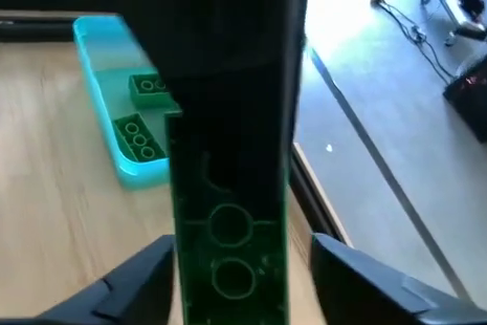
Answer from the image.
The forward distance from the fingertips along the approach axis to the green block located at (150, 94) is 30.2 centimetres.
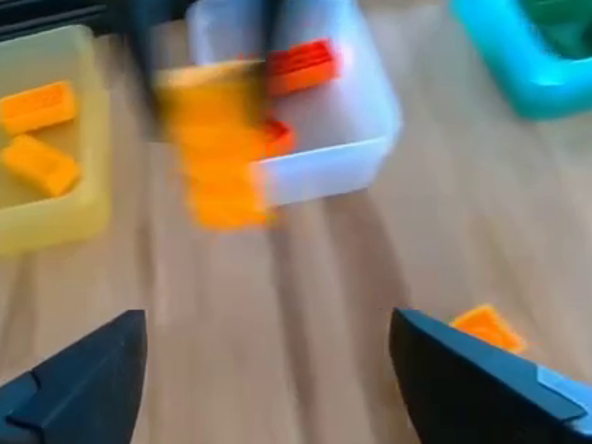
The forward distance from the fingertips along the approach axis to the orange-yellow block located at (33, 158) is 31.2 centimetres.
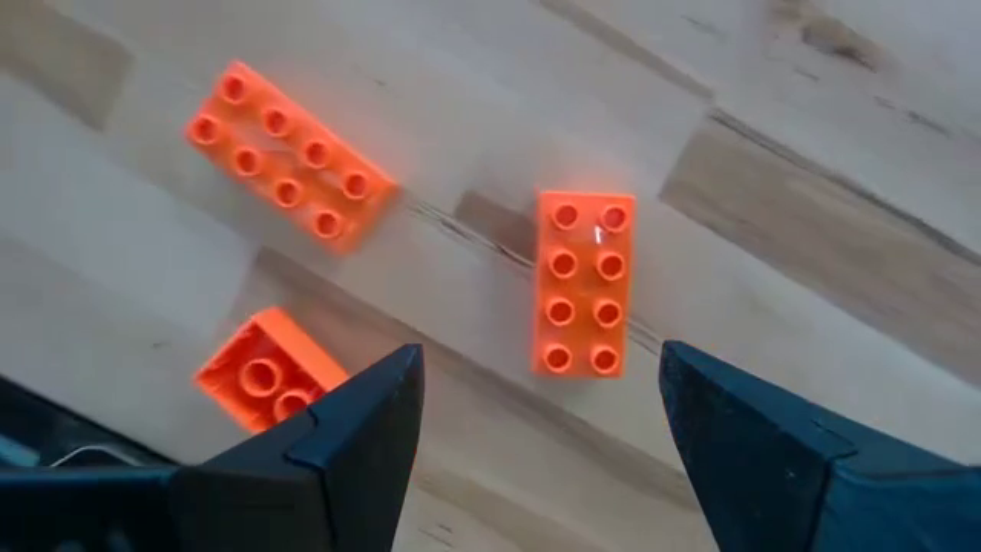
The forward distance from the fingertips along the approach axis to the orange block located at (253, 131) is 6.9 centimetres.
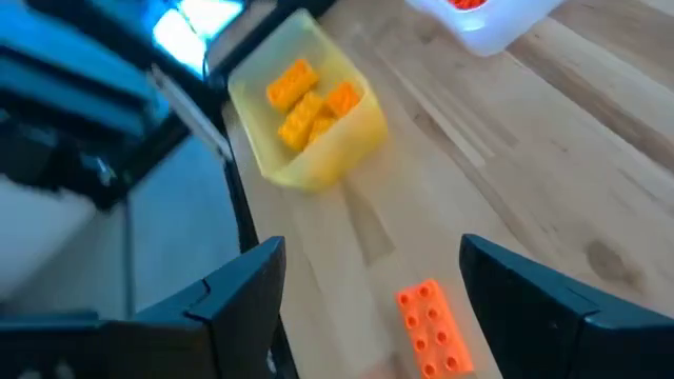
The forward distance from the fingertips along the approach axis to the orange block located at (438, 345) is 8.2 centimetres.
